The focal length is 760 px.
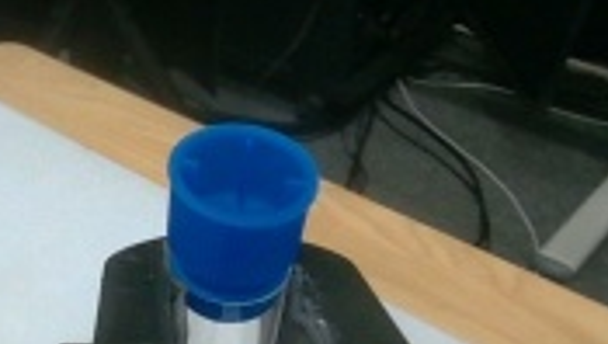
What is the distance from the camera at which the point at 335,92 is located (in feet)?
5.65

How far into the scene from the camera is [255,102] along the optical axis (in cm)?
167.9

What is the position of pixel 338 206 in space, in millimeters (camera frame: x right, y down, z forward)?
(19, 22, 474)

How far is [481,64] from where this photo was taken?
2149mm

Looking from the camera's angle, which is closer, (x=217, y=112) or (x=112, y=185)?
(x=112, y=185)

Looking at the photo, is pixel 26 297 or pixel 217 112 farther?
pixel 217 112

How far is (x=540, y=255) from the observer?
1459 mm

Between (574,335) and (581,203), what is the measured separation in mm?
1322

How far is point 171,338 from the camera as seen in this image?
76mm

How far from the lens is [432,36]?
207.1cm

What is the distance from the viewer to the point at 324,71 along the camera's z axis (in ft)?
5.45

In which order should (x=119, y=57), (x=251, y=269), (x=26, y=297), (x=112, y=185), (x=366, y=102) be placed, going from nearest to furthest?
(x=251, y=269) < (x=26, y=297) < (x=112, y=185) < (x=119, y=57) < (x=366, y=102)

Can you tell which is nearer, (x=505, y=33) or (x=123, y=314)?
(x=123, y=314)

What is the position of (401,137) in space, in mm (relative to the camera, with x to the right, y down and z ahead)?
(209, -73, 1805)

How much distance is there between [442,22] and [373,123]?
400mm

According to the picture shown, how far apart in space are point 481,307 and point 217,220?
1.197 feet

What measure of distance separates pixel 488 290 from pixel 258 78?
1.25 m

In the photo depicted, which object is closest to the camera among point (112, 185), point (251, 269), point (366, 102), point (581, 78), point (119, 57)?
point (251, 269)

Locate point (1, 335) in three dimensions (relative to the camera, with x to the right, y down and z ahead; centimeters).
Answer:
(-13.6, 7.3, 31.9)

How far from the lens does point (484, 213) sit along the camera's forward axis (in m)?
1.58

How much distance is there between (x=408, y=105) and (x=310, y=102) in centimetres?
31.2

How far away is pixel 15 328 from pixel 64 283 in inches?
1.46

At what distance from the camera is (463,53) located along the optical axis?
7.228 ft
